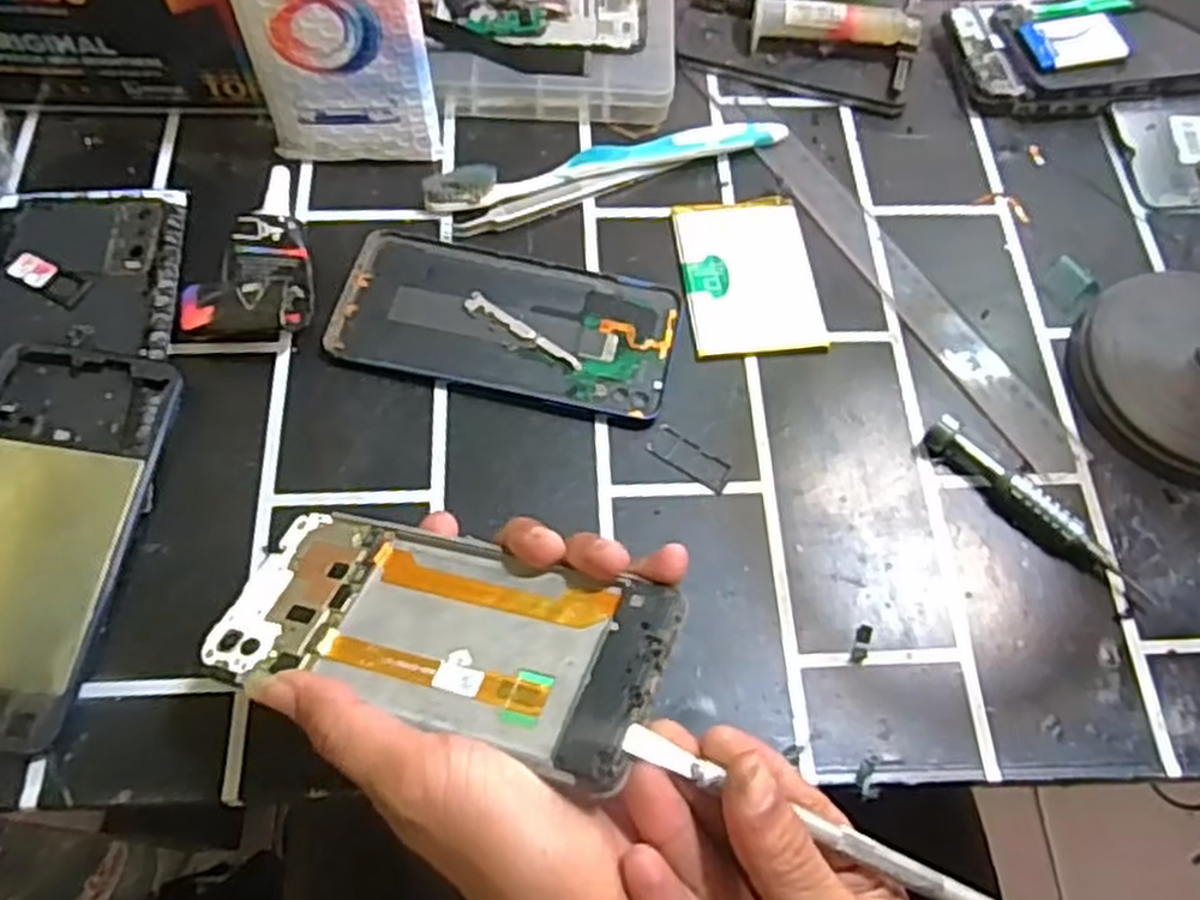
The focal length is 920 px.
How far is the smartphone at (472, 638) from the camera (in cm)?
29.9
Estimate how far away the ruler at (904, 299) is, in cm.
45.1
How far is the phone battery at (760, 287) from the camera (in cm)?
44.1
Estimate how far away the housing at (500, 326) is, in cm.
42.3
